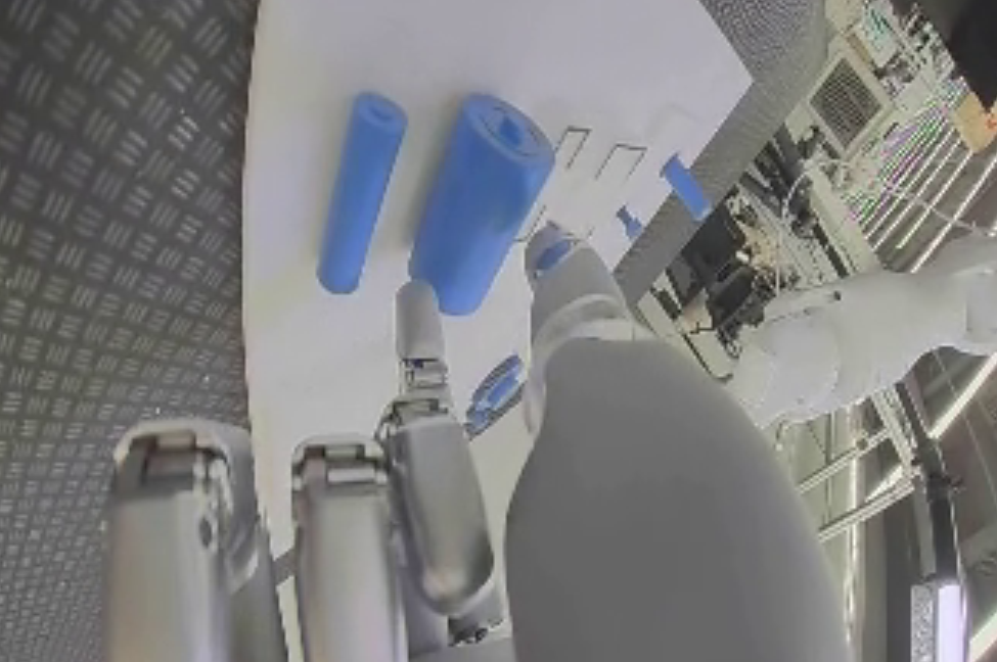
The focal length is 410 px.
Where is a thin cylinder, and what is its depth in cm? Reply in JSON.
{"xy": [360, 191], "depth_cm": 9.9}
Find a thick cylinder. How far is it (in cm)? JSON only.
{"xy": [480, 203], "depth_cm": 12.1}
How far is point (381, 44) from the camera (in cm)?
8.8
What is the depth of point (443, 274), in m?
0.14
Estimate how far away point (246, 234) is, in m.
0.10
